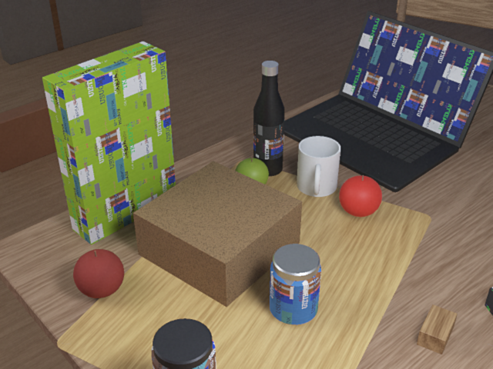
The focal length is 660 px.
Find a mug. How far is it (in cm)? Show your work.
Location: (316, 169)
Opposite edges: (297, 165), (338, 167)
Size in the image = sqrt((338 - 297)^2 + (167 - 165)^2) = 41 px
Physical size: about 7.7 cm
Depth = focal length * physical size / size in the image = 660 * 7.7 / 41 = 124.0 cm
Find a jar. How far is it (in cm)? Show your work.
Location: (295, 284)
Opposite edges: (294, 324), (296, 244)
Size in the image = sqrt((296 - 294)^2 + (324 - 244)^2) = 80 px
Physical size: about 12.0 cm
Depth = focal length * physical size / size in the image = 660 * 12.0 / 80 = 99.0 cm
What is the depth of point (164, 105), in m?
1.129
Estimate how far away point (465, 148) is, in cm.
139.8
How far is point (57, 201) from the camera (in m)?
2.500
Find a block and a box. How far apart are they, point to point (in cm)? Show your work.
Block: pixel (437, 329), depth: about 94.3 cm
Box: pixel (217, 231), depth: about 102.8 cm
Offset in the image plane: about 34.8 cm
Depth offset = 102.8 - 94.3 = 8.5 cm
Straight-line distance = sqrt(offset in the image plane^2 + depth offset^2) = sqrt(34.8^2 + 8.5^2) = 35.8 cm
